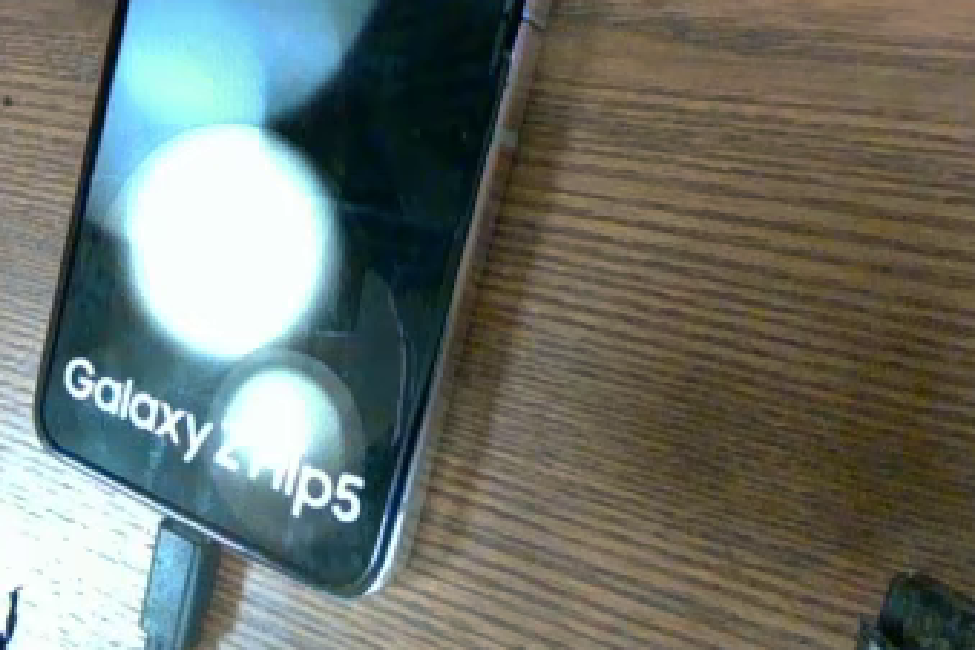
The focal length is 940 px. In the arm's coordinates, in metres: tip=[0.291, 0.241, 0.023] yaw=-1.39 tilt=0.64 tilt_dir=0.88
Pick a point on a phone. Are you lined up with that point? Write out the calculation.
Phone: pixel (317, 61)
Going straight down, the gripper lands at: (543, 542)
Offset right in the image ~ -0.032 m
Offset up in the image ~ 0.066 m
Image right, in the arm's axes = (cos(yaw), sin(yaw)) = (cos(-1.39), sin(-1.39)) = (0.180, -0.984)
Image up, in the arm's axes = (-sin(yaw), cos(yaw)) = (0.984, 0.180)
Move = offset right * image right + offset up * image up = -0.032 * (0.180, -0.984) + 0.066 * (0.984, 0.180) = (0.059, 0.043) m
Target = tip + move = (0.291, 0.241) + (0.059, 0.043) = (0.350, 0.284) m
Distance to move = sqrt(0.059**2 + 0.043**2) = 0.073 m
Lined up (within 0.02 m)? 0.073 >= 0.02, so no
